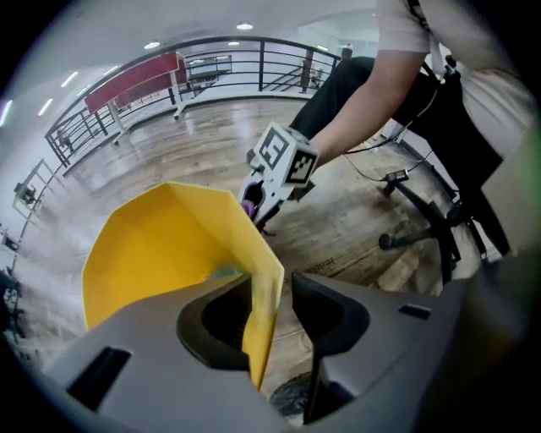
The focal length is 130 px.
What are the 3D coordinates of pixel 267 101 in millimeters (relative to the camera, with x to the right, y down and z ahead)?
(-54, -1693, 1569)

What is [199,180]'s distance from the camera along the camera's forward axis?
532mm

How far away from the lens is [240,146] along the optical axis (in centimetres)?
71.3

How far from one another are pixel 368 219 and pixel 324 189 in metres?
0.237

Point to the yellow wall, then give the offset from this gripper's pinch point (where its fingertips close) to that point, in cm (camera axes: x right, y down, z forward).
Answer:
(161,246), offset (-15.2, -0.9, 2.6)

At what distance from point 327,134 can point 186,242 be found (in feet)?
1.013

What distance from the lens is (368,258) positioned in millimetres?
378

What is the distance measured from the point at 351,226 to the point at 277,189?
39.1cm

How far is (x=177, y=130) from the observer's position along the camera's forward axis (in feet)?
2.888

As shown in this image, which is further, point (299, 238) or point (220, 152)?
point (220, 152)

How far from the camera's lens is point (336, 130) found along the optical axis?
212 mm

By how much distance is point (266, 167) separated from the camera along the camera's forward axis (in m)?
0.189

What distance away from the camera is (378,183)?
625 mm

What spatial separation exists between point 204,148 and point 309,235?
2.541 ft

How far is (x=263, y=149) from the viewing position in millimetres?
189

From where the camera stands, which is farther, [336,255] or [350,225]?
[350,225]

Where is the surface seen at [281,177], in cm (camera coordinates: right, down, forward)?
(1.5, -4.8, 16.9)
